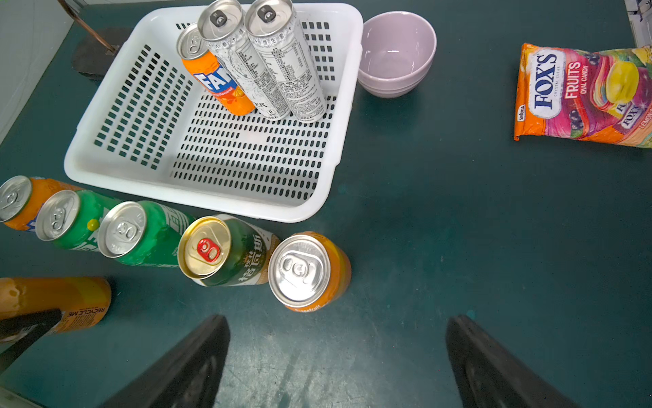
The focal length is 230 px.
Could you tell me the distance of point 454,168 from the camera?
12.55 inches

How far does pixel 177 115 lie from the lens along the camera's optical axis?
1.331ft

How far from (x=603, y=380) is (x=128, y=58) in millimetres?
686

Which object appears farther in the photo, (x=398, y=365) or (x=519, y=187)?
(x=519, y=187)

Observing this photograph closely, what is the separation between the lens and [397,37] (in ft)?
1.154

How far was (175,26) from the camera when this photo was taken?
0.366 meters

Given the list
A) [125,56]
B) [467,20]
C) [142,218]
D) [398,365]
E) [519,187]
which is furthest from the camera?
[467,20]

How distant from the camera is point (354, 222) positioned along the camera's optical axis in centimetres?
31.8

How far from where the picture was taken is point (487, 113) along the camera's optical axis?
1.099 ft

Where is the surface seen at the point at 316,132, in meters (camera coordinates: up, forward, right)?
(0.101, 0.372, -0.025)

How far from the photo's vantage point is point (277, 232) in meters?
0.331

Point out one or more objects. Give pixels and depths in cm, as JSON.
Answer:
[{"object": "upright orange can", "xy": [70, 300], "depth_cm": 29.3}]

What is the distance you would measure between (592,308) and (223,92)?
0.520 m

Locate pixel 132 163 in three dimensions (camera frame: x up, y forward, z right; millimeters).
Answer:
(51, 348, -305)

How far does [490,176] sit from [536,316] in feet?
0.528

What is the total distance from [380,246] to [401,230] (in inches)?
1.36

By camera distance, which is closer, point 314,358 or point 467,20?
point 314,358

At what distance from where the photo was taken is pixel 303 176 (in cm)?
34.9
